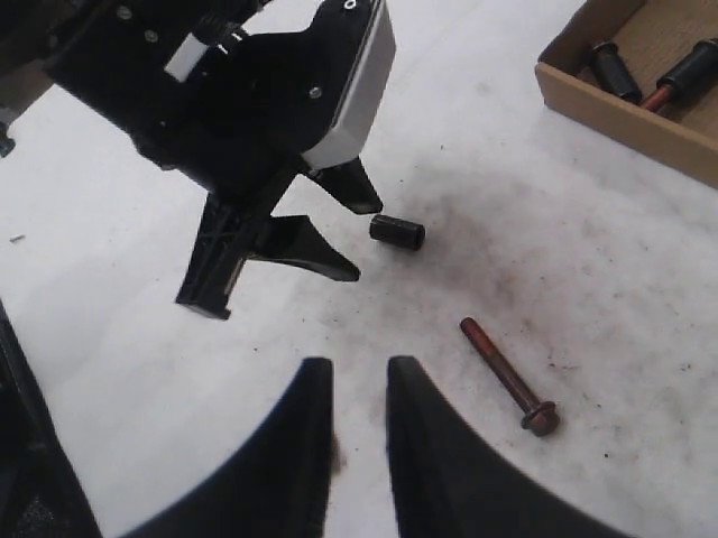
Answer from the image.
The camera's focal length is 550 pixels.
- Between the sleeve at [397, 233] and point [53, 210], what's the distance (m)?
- ~0.381 m
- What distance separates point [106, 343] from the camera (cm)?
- ~44.3 cm
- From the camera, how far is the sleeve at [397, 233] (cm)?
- ~36.0 cm
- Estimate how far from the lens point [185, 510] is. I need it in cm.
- ~6.4 cm
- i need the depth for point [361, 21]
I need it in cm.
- ~20.4 cm
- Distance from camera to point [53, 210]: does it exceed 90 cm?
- no
